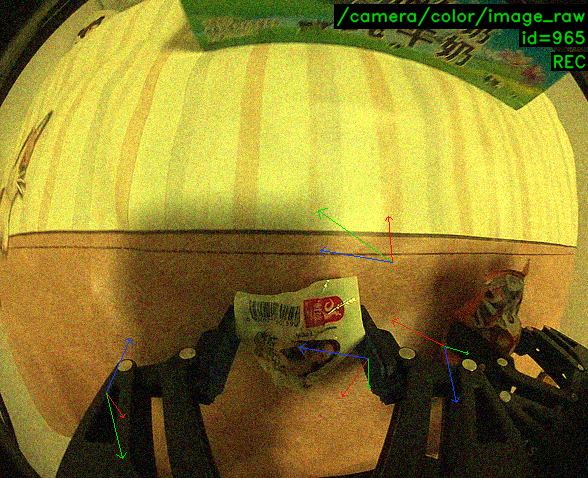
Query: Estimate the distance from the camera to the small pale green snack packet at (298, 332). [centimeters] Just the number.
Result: 9.4
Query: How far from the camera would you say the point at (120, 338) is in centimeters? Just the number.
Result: 11.5
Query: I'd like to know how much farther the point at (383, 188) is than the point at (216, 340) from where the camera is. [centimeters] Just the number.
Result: 3.5
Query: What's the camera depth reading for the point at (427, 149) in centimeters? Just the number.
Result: 12.0
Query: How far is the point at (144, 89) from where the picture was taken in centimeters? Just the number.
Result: 10.9
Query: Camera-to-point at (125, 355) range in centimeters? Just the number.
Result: 11.5
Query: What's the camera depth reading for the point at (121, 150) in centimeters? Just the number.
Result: 11.2
